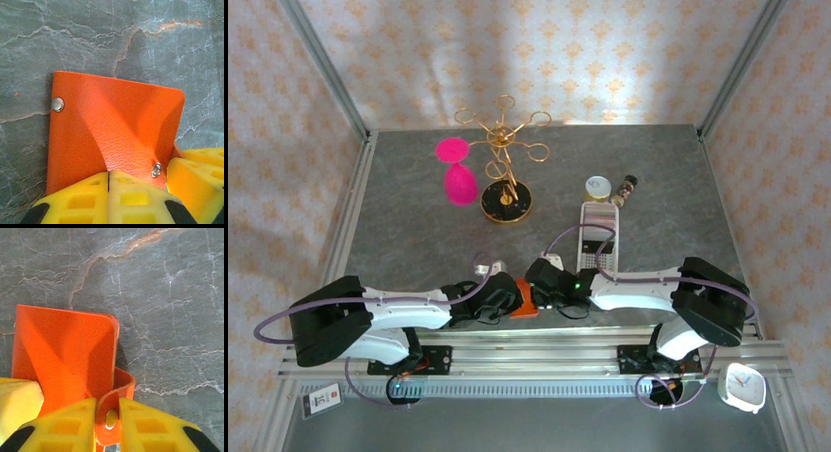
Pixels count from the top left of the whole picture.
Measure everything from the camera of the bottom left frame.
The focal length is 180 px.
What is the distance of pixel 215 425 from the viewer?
94 mm

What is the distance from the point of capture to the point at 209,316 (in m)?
0.09

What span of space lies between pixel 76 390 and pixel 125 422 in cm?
4.2

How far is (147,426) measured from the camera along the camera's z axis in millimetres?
73

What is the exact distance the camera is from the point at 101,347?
0.302ft

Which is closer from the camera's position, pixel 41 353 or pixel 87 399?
pixel 87 399

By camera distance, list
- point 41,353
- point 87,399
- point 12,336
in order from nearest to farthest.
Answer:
1. point 87,399
2. point 41,353
3. point 12,336

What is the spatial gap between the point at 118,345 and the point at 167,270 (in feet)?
0.16

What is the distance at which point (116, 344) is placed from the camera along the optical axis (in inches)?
3.57

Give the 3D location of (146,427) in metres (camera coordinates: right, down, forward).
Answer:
(0.014, 0.035, 0.073)

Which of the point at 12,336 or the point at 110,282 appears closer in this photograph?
the point at 110,282

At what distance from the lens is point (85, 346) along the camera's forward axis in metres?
0.10

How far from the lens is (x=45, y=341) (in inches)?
4.15

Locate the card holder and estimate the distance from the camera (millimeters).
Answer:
(65, 354), 101 millimeters

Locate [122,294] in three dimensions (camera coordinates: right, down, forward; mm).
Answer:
(6, -26, 105)

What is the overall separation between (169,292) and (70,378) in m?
0.07

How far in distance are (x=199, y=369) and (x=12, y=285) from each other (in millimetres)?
134

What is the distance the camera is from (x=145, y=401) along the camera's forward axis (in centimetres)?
10.5
